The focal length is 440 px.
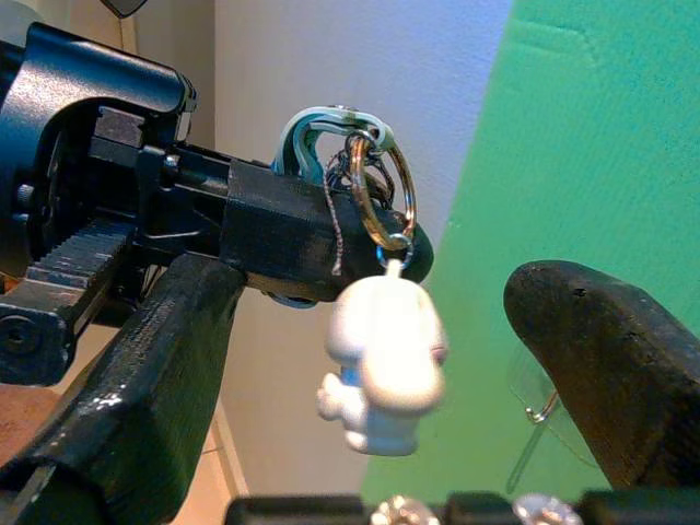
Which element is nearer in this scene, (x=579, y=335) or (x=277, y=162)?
(x=579, y=335)

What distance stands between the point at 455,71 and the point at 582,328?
0.655 feet

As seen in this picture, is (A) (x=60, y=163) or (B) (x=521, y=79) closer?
(A) (x=60, y=163)

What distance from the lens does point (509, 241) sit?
0.689 ft

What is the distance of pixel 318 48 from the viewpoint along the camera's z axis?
386mm

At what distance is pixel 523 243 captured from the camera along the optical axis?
0.663 feet

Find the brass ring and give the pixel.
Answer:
(376,190)

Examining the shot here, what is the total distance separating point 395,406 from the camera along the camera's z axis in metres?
0.082

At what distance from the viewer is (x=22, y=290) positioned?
0.264 feet

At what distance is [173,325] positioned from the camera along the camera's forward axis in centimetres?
6.8

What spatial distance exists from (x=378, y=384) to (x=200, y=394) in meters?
0.032

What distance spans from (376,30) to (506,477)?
295 mm

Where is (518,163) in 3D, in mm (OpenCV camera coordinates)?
(83, -44, 200)

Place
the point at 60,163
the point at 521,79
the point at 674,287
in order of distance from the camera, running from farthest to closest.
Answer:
the point at 521,79, the point at 674,287, the point at 60,163

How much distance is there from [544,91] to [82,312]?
0.626 feet

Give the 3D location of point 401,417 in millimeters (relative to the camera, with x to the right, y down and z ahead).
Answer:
(12, 31, 83)

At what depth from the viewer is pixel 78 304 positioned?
82 millimetres

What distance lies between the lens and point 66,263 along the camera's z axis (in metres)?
0.091
